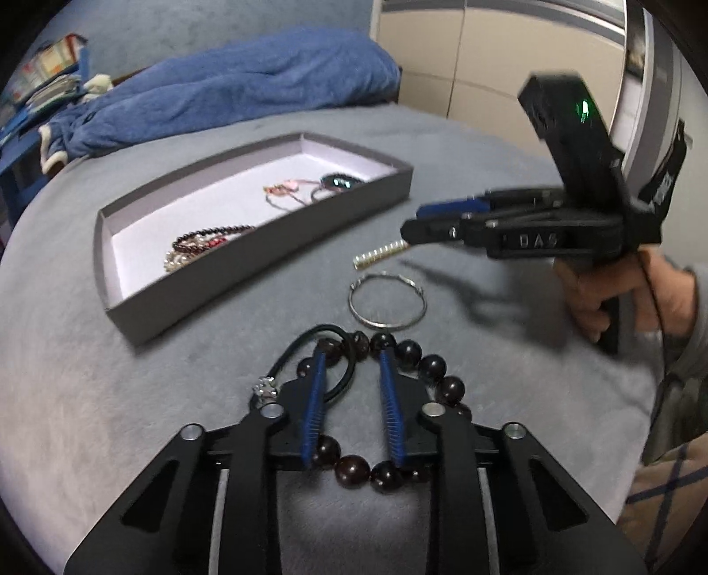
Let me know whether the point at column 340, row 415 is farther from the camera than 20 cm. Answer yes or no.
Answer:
no
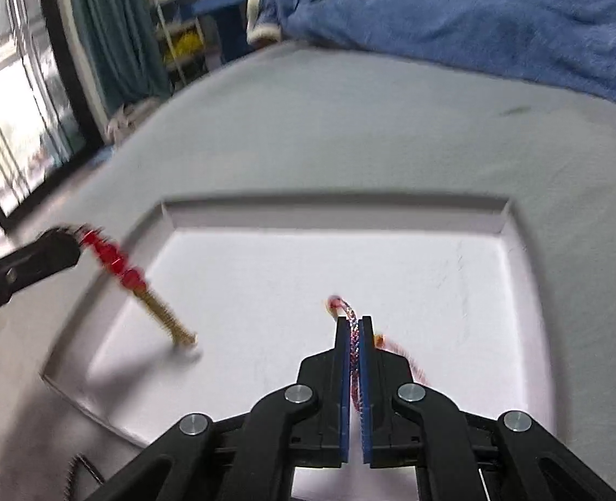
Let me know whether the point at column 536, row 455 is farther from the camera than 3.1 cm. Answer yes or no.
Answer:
yes
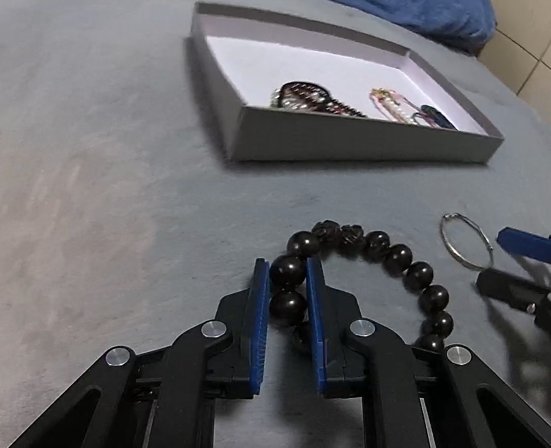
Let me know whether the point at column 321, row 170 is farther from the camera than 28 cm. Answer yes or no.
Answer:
no
